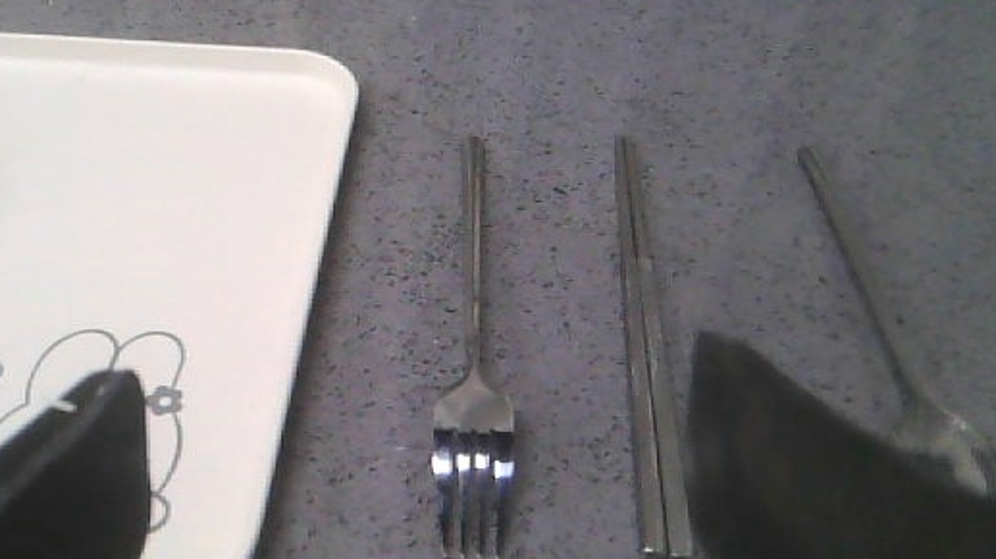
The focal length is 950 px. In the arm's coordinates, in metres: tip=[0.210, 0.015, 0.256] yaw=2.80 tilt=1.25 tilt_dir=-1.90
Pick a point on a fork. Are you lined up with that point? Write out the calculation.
Fork: at (474, 415)
Spot straight below the gripper: below the image
Offset right in the image: about 0.010 m
Offset up in the image: about 0.113 m
Image right, in the arm's axes = (cos(yaw), sin(yaw)) = (cos(2.80), sin(2.80)) = (-0.942, 0.335)
Image up, in the arm's axes = (-sin(yaw), cos(yaw)) = (-0.335, -0.942)
Move = offset right * image right + offset up * image up = 0.010 * (-0.942, 0.335) + 0.113 * (-0.335, -0.942) = (-0.047, -0.103) m
Goal = tip + move = (0.210, 0.015) + (-0.047, -0.103) = (0.163, -0.088) m
Length of the move = sqrt((-0.047)^2 + (-0.103)^2) = 0.113 m
Lined up (within 0.02 m)? 0.113 >= 0.02, so no
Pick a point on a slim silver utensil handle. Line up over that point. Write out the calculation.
Slim silver utensil handle: at (910, 386)
Spot straight below the gripper: below the image
Offset right in the image: about 0.149 m
Offset up in the image: about 0.124 m
Image right, in the arm's axes = (cos(yaw), sin(yaw)) = (cos(2.80), sin(2.80)) = (-0.942, 0.335)
Image up, in the arm's axes = (-sin(yaw), cos(yaw)) = (-0.335, -0.942)
Move = offset right * image right + offset up * image up = 0.149 * (-0.942, 0.335) + 0.124 * (-0.335, -0.942) = (-0.182, -0.067) m
Goal = tip + move = (0.210, 0.015) + (-0.182, -0.067) = (0.028, -0.052) m
Length of the move = sqrt((-0.182)^2 + (-0.067)^2) = 0.194 m
Lined up before the move (within 0.02 m)? 0.194 >= 0.02, so no
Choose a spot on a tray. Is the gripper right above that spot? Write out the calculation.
Tray: at (114, 205)
Spot straight below the gripper: below the image
Offset right in the image: about -0.125 m
Offset up in the image: about 0.209 m
Image right, in the arm's axes = (cos(yaw), sin(yaw)) = (cos(2.80), sin(2.80)) = (-0.942, 0.335)
Image up, in the arm's axes = (-sin(yaw), cos(yaw)) = (-0.335, -0.942)
Move = offset right * image right + offset up * image up = -0.125 * (-0.942, 0.335) + 0.209 * (-0.335, -0.942) = (0.048, -0.239) m
Goal = tip + move = (0.210, 0.015) + (0.048, -0.239) = (0.258, -0.224) m
Length of the move = sqrt(0.048^2 + (-0.239)^2) = 0.244 m
Lined up (within 0.02 m)? 0.244 >= 0.02, so no
